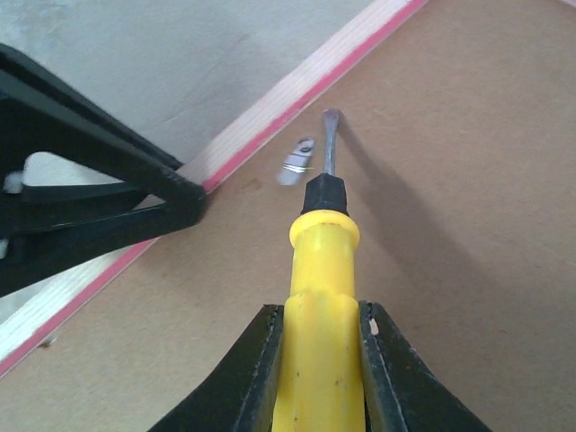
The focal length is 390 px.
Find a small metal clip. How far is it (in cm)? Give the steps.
Position in the image: (295, 165)
Edges: (286, 184), (310, 138)
Size in pixels = √((310 - 286)² + (184 - 138)²) = 52 px
Physical size ≈ 2.1 cm
Distance = focal length · physical size / size in pixels = 390 · 2.1 / 52 = 15.8 cm
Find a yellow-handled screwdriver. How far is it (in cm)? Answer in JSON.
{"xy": [320, 389], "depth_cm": 7.3}
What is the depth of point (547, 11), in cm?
15.1
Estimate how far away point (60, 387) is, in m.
0.145
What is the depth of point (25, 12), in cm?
26.3
